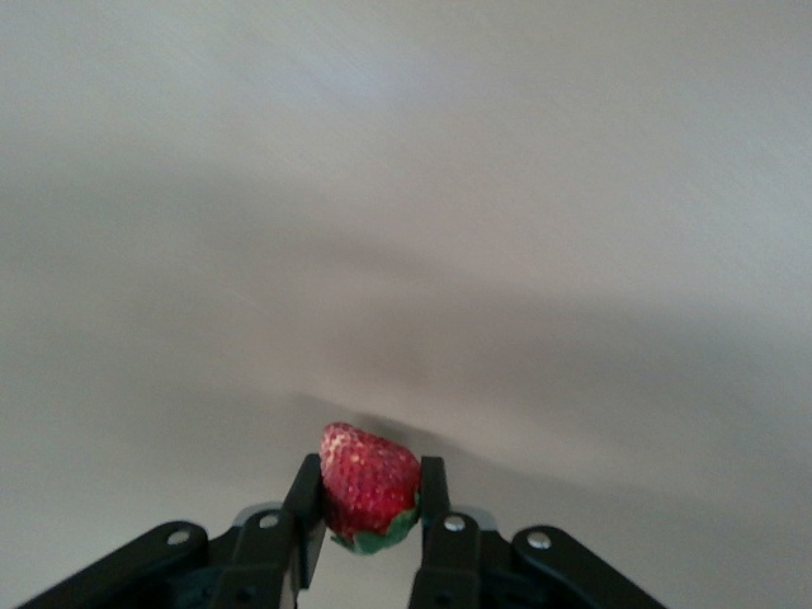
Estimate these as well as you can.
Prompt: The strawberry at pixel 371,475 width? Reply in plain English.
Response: To grasp the strawberry at pixel 371,475, the gripper must open about 0.026 metres.

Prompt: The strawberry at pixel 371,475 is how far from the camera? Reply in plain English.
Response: The strawberry at pixel 371,475 appears at a camera distance of 0.136 metres.

